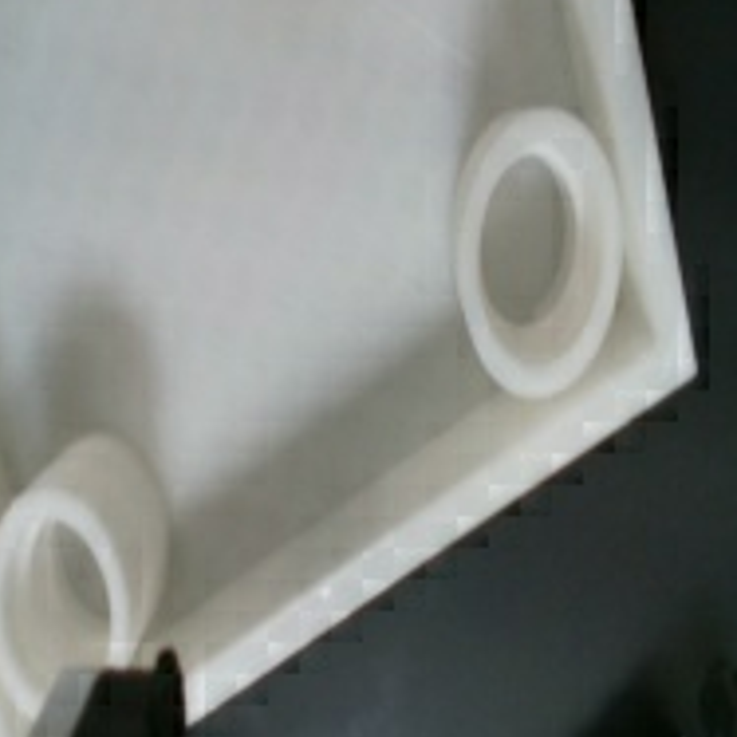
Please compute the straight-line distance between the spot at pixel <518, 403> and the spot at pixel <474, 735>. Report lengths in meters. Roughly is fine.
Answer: 0.06 m.
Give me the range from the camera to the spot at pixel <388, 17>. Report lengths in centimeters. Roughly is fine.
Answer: 15 cm.
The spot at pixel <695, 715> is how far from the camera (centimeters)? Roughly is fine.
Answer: 17 cm.
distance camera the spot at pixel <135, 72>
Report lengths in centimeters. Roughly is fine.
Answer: 15 cm.
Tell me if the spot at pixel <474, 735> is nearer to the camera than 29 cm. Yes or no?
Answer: Yes.
